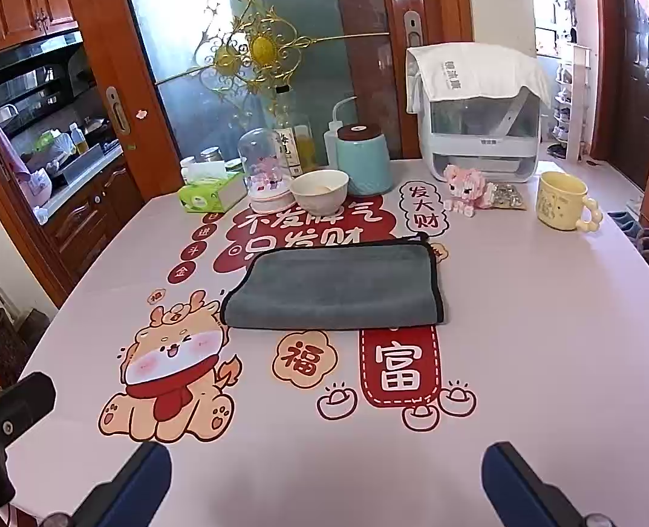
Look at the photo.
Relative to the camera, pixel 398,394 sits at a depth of 0.380 m.
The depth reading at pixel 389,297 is 0.480 m.
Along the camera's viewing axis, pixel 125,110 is 0.894 m out.
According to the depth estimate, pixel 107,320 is 0.585 m from the camera.
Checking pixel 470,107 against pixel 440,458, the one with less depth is pixel 440,458.
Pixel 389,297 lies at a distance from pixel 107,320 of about 0.494 m.
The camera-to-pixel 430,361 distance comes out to 0.408 m.
